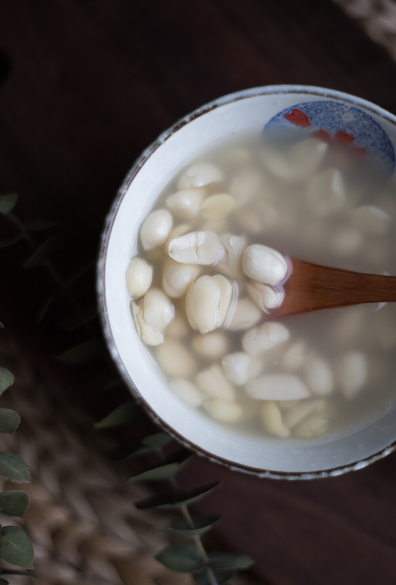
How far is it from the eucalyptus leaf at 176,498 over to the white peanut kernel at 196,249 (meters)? 0.076 meters
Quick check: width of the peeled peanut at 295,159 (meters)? 0.010 meters
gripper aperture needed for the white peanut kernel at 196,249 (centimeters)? 1.0 centimeters
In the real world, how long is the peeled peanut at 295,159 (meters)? 0.019 meters
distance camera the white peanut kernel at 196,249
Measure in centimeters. 22.7 centimeters
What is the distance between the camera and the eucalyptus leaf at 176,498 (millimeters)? 225 millimeters
